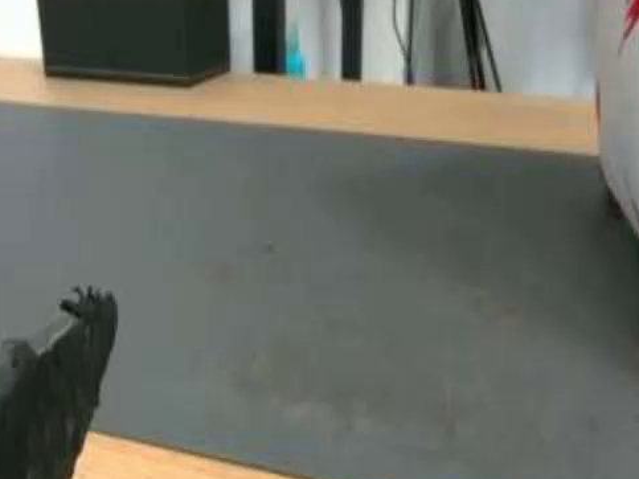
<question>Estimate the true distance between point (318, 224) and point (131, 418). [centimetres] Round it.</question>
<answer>19</answer>
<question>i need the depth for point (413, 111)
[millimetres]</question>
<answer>679</answer>
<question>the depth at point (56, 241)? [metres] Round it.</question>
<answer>0.38</answer>
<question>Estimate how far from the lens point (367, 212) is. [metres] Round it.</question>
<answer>0.43</answer>
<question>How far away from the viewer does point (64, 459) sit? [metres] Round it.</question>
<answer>0.10</answer>
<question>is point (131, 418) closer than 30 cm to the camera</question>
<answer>yep</answer>
